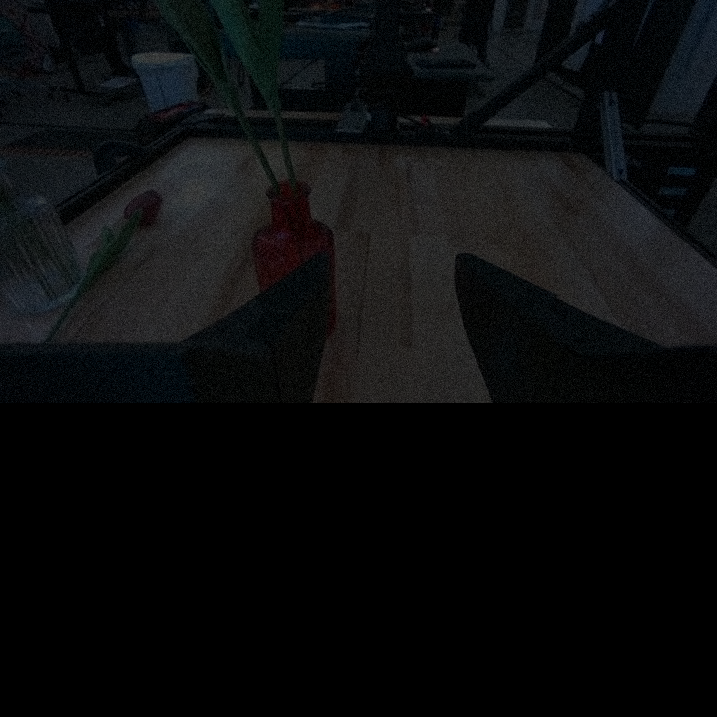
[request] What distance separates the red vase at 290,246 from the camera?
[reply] about 25.1 cm
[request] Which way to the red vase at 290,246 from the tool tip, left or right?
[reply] left
